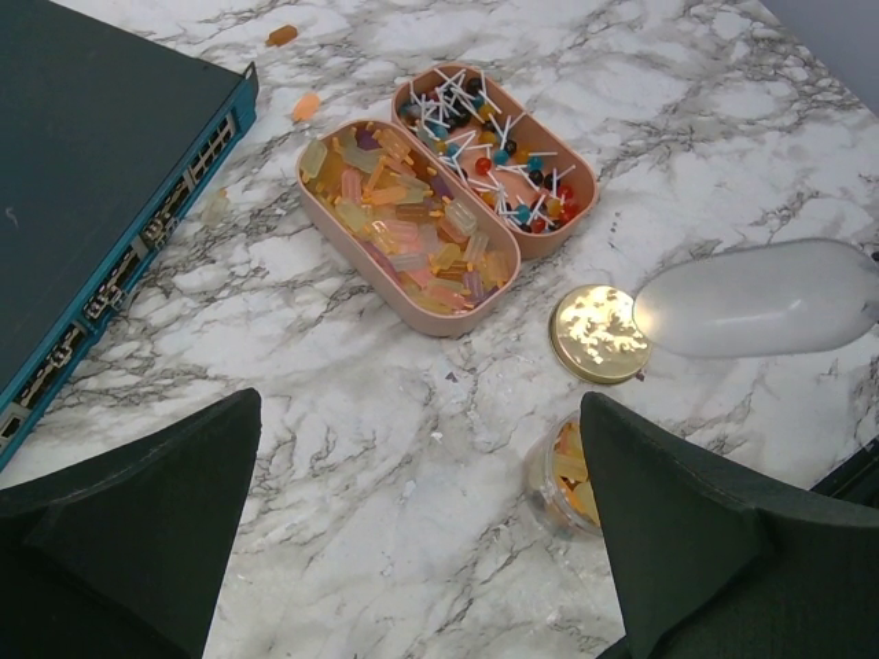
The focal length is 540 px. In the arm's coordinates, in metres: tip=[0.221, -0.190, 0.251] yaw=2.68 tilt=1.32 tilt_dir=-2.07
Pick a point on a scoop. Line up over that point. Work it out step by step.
Scoop: at (798, 295)
Where the gripper would land: (384, 514)
Offset right in the picture ≈ 0.191 m
Offset up in the picture ≈ 0.083 m
Picture right, in the arm's axes = (cos(yaw), sin(yaw)) = (cos(2.68), sin(2.68)) = (-0.895, 0.445)
Picture up, in the arm's axes = (-sin(yaw), cos(yaw)) = (-0.445, -0.895)
Move = offset right * picture right + offset up * picture up = 0.191 * (-0.895, 0.445) + 0.083 * (-0.445, -0.895) = (-0.208, 0.011) m
Target = tip + move = (0.221, -0.190) + (-0.208, 0.011) = (0.013, -0.179) m
Distance to move = sqrt((-0.208)^2 + 0.011^2) = 0.208 m
Lined up to begin with (within 0.02 m)? 0.208 >= 0.02, so no
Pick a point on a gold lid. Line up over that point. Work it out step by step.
Gold lid: at (599, 343)
Where the gripper would land: (384, 514)
Offset right in the picture ≈ 0.163 m
Offset up in the picture ≈ 0.129 m
Picture right, in the arm's axes = (cos(yaw), sin(yaw)) = (cos(2.68), sin(2.68)) = (-0.895, 0.445)
Picture up, in the arm's axes = (-sin(yaw), cos(yaw)) = (-0.445, -0.895)
Move = offset right * picture right + offset up * picture up = 0.163 * (-0.895, 0.445) + 0.129 * (-0.445, -0.895) = (-0.203, -0.043) m
Target = tip + move = (0.221, -0.190) + (-0.203, -0.043) = (0.018, -0.233) m
Distance to move = sqrt((-0.203)^2 + (-0.043)^2) = 0.208 m
Lined up to begin with (within 0.02 m)? 0.208 >= 0.02, so no
